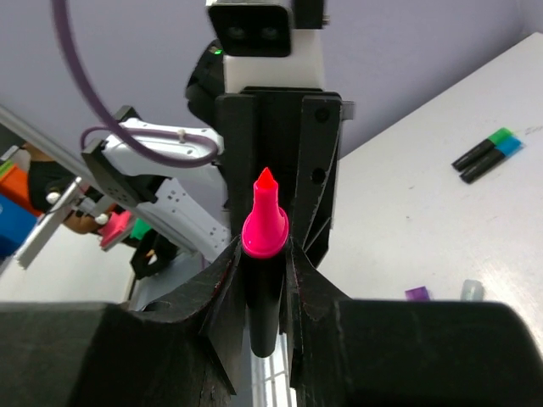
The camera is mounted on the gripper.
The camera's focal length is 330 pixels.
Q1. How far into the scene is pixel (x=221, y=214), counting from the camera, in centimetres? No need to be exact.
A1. 99

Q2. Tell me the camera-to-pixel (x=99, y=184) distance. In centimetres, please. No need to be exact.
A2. 47

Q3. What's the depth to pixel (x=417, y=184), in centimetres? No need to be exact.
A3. 65

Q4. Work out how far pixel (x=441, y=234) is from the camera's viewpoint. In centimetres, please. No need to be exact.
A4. 55

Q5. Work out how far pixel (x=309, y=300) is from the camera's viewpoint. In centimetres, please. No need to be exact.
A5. 8

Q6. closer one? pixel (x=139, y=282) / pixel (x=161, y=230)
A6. pixel (x=161, y=230)

